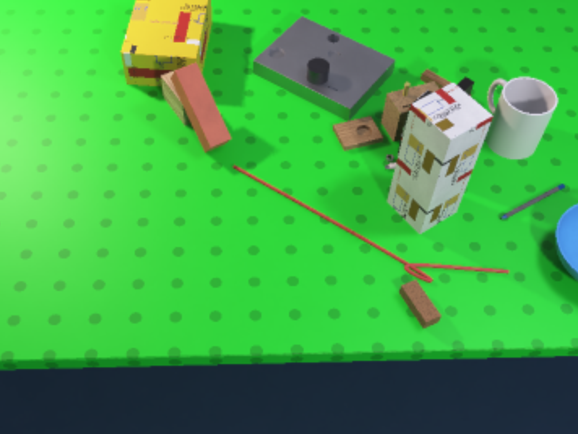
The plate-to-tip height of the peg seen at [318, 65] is 27 mm.
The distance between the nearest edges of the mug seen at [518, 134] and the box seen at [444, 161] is 149 mm.
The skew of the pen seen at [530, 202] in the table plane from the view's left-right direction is 32°.
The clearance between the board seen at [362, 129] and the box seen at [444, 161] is 109 mm.
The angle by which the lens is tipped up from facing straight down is 38°.
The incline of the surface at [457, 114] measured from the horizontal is 0°.
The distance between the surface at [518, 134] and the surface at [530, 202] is 118 mm.
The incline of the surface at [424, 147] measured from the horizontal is 90°.
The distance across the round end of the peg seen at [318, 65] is 41 mm.
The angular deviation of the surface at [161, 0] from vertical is 90°.
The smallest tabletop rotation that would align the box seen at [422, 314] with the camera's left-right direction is 63°.
